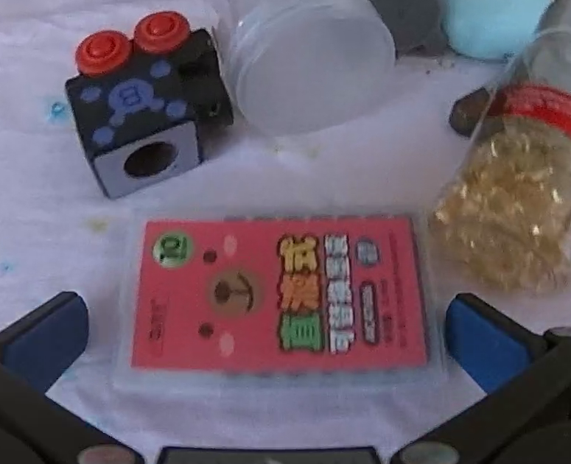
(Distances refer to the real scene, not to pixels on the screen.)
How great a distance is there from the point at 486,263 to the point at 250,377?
0.072m

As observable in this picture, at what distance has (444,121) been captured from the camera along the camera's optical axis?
7.47 inches

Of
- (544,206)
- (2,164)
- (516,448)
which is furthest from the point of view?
(2,164)

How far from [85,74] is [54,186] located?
0.039 metres

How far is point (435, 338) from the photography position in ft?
0.492

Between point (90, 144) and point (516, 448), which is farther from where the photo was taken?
point (90, 144)

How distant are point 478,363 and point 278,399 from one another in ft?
0.174

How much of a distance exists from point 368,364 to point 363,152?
0.075 metres

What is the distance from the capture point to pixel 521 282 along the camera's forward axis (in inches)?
5.71

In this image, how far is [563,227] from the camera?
4.99 inches

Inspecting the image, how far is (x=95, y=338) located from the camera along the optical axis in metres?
0.149

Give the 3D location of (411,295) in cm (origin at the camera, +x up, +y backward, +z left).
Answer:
(-1.8, -14.7, -3.4)

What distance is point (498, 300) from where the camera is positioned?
15.6cm

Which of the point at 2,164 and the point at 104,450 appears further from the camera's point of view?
the point at 2,164

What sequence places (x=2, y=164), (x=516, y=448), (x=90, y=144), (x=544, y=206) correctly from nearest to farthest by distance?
(x=516, y=448) < (x=544, y=206) < (x=90, y=144) < (x=2, y=164)

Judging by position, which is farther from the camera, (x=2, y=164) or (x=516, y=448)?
(x=2, y=164)

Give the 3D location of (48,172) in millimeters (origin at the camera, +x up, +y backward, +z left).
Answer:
(19, -175, 81)

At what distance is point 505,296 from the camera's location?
0.156m

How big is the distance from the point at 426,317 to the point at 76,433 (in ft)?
0.338

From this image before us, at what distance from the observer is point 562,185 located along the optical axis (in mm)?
126

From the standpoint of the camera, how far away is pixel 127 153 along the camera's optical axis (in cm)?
15.4

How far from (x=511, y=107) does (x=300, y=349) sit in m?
0.085

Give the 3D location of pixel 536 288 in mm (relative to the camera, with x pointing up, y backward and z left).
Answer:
(-18, -145, -71)
